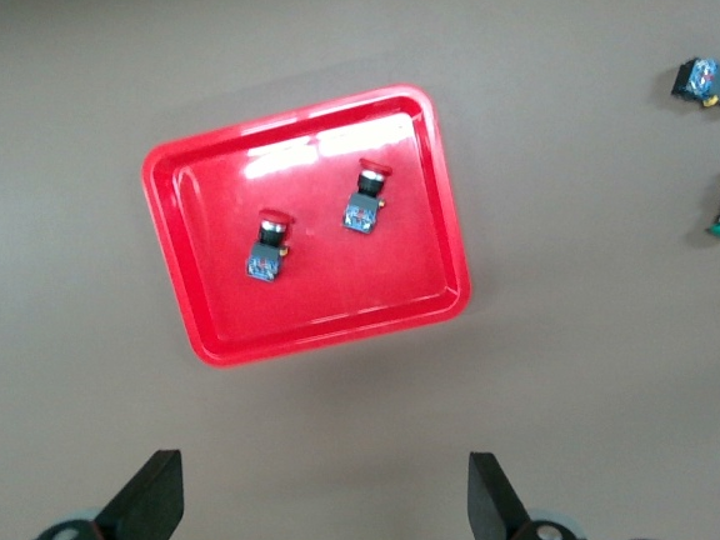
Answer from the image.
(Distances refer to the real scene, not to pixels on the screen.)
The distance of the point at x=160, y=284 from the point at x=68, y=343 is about 14.5cm.
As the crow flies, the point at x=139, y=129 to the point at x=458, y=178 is 37.0cm.
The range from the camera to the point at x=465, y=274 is 54.3cm.
